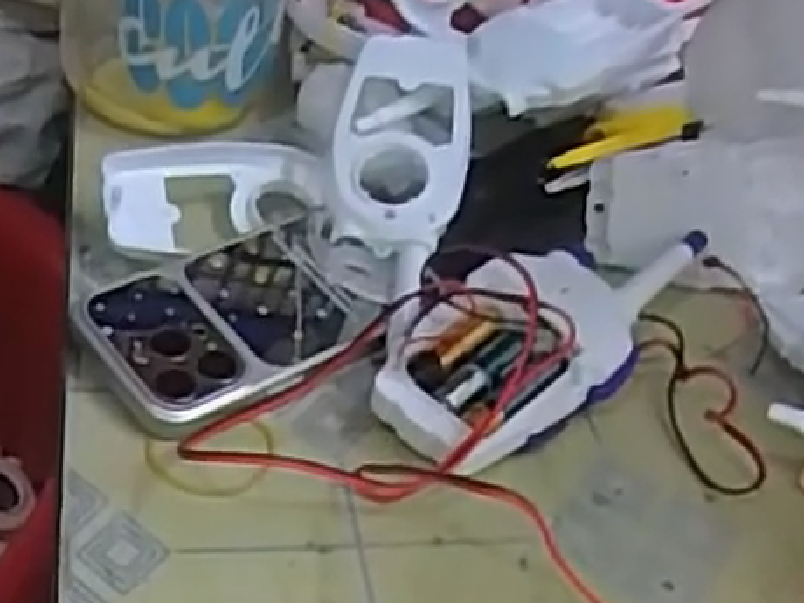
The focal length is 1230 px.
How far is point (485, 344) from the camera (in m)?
0.45
